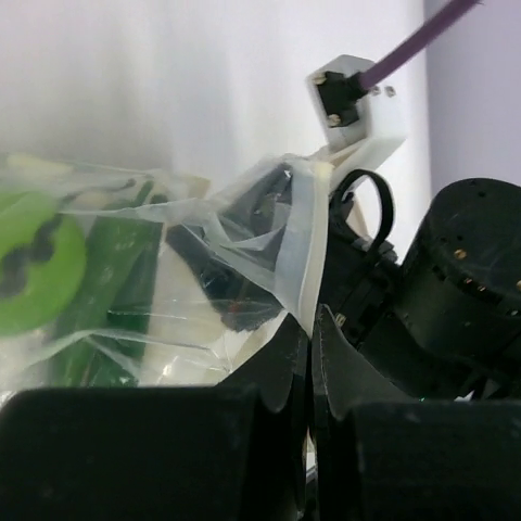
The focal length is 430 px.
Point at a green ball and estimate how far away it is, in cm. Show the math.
Position in the image: (21, 259)
Opposite edges: (20, 191), (20, 332)
Span in the image = 332 - 191 = 141 px
Actual span: about 8.1 cm
Distance from the camera = focal length * actual span / span in the image = 430 * 8.1 / 141 = 24.7 cm
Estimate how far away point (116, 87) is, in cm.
30.1
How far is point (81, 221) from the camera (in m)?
0.250
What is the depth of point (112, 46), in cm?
29.8
